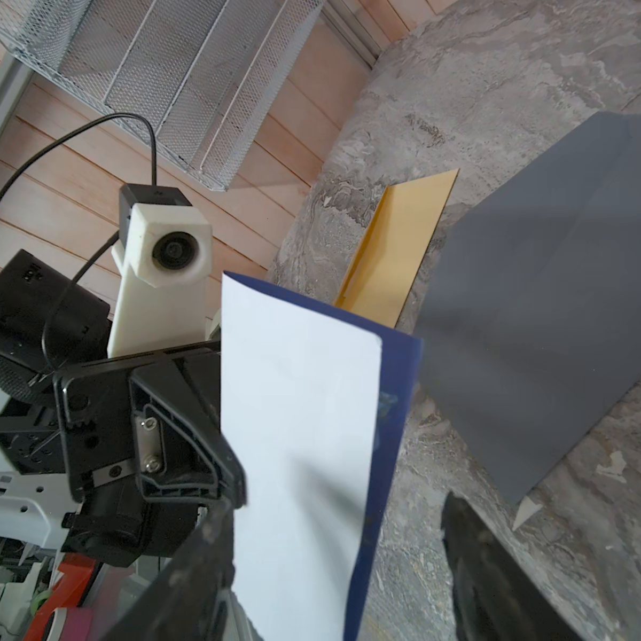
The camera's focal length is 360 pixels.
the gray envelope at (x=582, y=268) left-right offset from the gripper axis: right 14.7 centimetres
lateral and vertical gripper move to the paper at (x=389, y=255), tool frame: right 4.7 centimetres / down 2.9 centimetres
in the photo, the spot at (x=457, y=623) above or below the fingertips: below
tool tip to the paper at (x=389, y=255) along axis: 31.1 centimetres
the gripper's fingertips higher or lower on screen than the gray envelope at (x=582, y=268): lower
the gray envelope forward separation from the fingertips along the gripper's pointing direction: 14.9 centimetres
